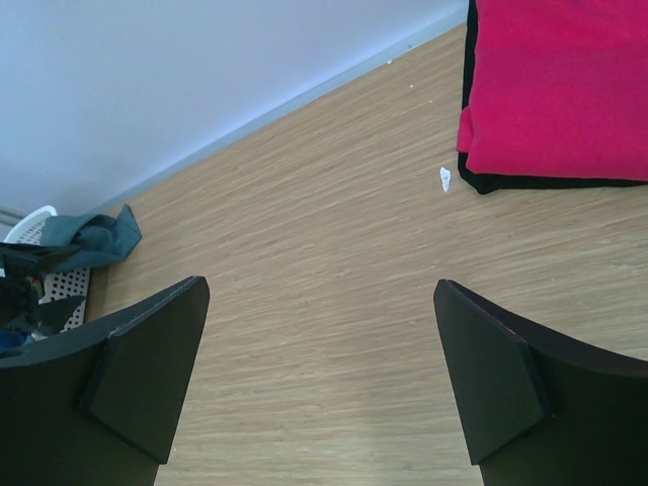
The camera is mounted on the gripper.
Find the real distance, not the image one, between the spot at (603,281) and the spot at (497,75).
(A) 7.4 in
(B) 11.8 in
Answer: A
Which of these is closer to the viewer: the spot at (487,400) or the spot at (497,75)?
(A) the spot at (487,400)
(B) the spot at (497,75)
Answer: A
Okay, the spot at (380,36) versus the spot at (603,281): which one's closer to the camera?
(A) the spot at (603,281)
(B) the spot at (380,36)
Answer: A
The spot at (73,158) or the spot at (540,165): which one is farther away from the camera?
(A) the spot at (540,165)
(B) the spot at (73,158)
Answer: B
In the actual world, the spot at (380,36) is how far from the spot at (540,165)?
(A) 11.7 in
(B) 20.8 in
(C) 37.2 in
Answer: A
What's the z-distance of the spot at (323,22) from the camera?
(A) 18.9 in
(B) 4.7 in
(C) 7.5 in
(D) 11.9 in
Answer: A
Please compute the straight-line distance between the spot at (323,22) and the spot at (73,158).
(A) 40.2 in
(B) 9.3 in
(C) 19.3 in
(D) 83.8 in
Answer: C
